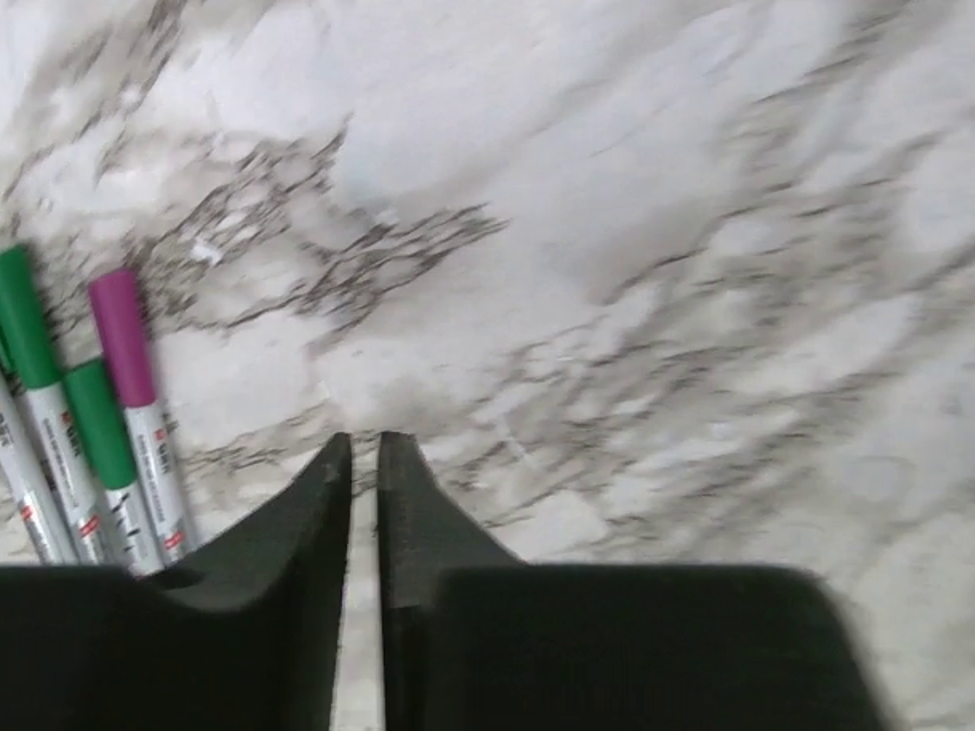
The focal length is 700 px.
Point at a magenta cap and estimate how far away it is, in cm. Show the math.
Pixel: (114, 299)
Endpoints: (109, 273), (136, 406)
Apparent size = sqrt((136 - 109)**2 + (406 - 273)**2) = 136 px
Real size ~ 4.1 cm
Depth = focal length * real size / apparent size = 700 * 4.1 / 136 = 21.1 cm
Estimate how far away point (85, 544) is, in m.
0.221
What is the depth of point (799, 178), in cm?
23.0
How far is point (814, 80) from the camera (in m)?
0.221
